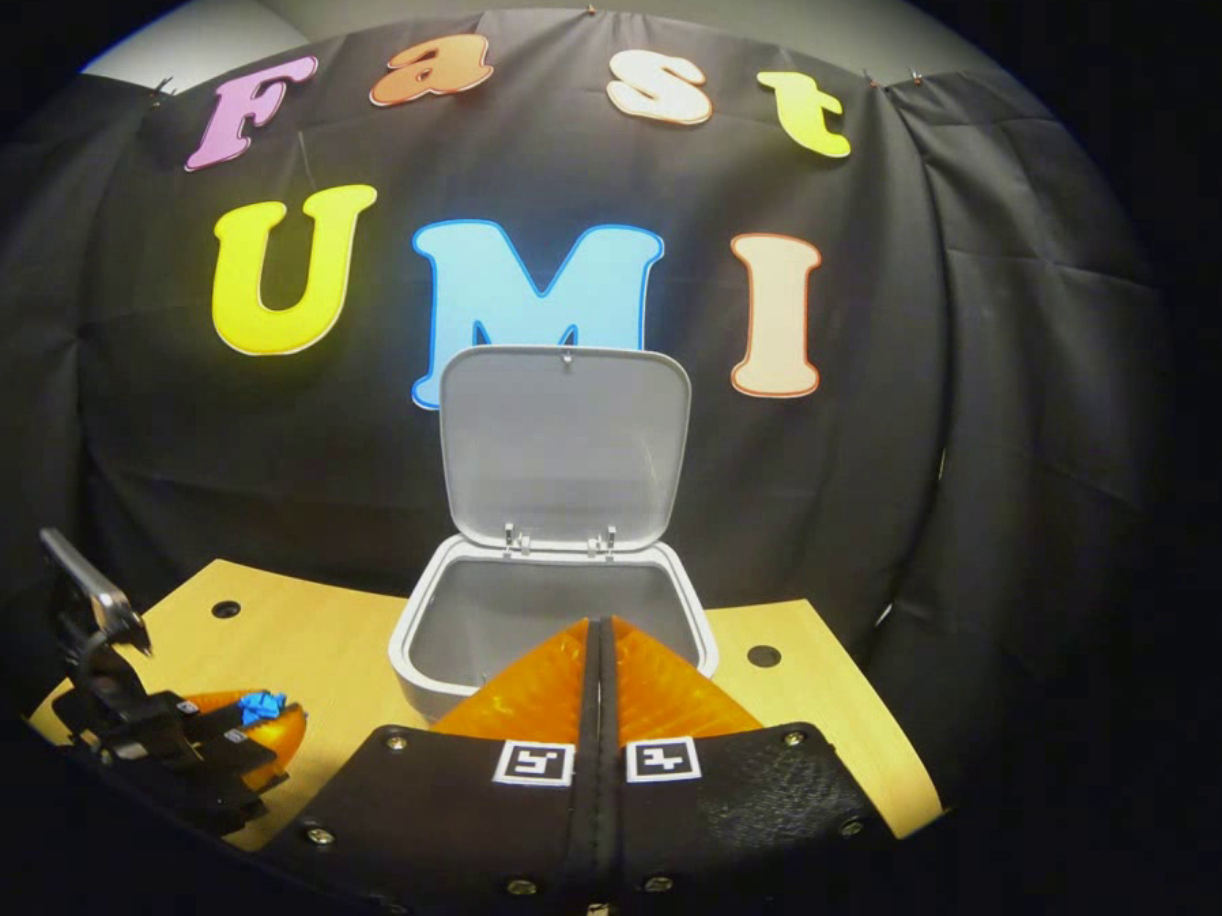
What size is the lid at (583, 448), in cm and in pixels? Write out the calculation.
True size ≈ 19.6 cm
Endpoints: (443, 446), (682, 450)
Size in the image = √((682 − 443)² + (450 − 446)²) = 239 px
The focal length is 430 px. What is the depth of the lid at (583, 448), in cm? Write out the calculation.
Distance = focal length × true size / size in the image = 430 × 19.6 / 239 = 35.3 cm
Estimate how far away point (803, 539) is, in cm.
71.5
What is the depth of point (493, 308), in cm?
54.4
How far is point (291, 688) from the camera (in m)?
0.34
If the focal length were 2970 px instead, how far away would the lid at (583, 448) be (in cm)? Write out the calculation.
Distance = focal length × true size / size in the image = 2970 × 19.6 / 239 = 243.6 cm
